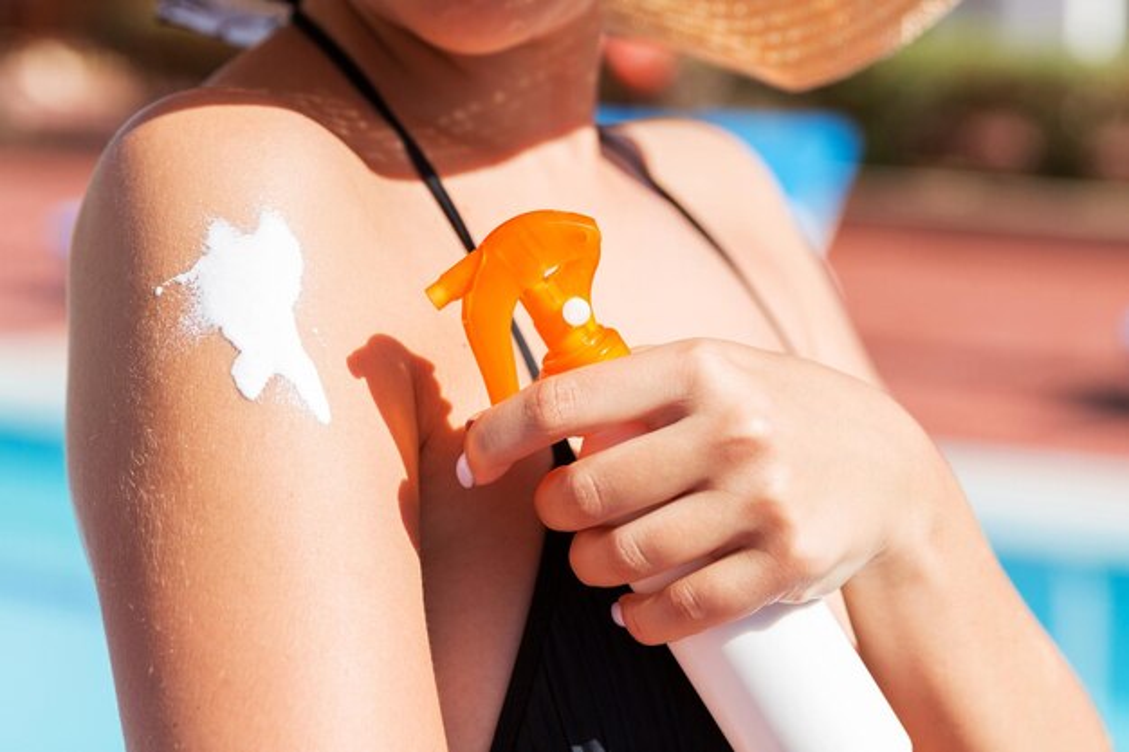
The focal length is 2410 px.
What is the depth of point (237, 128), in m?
0.777
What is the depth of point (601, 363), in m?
0.738
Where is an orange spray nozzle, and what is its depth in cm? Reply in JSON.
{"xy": [540, 287], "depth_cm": 75.7}
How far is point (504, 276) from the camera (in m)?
0.751
